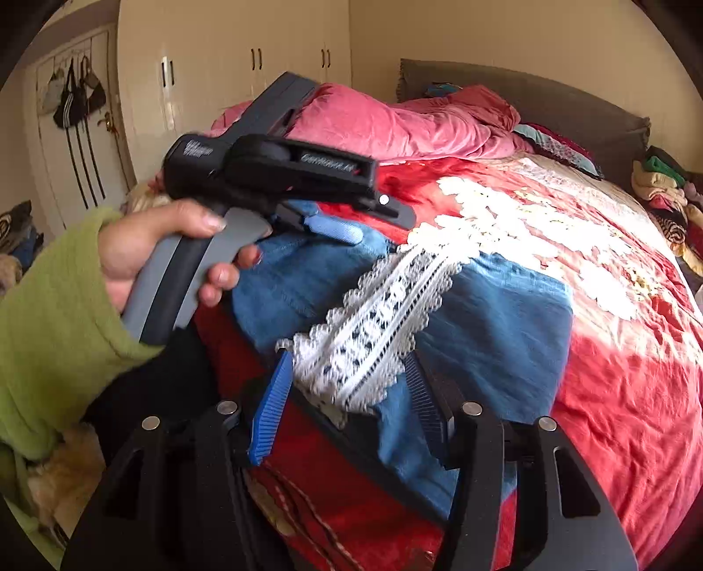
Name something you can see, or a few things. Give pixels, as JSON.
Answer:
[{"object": "lace", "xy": [377, 325]}]

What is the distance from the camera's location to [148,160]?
1467 mm

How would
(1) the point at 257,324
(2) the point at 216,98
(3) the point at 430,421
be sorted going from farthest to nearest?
1. (2) the point at 216,98
2. (1) the point at 257,324
3. (3) the point at 430,421

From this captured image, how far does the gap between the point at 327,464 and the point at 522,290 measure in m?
0.207

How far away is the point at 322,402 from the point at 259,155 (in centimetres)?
14.5

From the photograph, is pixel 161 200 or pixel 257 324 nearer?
pixel 257 324

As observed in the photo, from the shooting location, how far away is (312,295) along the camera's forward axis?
0.760ft

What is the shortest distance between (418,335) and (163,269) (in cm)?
17.5

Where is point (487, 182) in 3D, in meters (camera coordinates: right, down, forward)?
(0.290, -0.223, 0.483)

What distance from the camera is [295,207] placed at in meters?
0.233

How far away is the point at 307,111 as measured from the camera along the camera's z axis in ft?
1.544

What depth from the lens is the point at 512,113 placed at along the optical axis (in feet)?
3.504

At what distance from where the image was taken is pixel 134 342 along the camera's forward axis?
12.5 cm

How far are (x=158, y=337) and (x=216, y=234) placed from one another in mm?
74

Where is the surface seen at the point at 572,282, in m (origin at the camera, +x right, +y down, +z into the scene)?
(0.272, -0.008, 0.245)

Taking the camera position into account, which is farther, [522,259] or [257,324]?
[522,259]

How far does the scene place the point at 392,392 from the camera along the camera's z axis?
0.159 metres

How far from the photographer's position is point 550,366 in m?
0.154
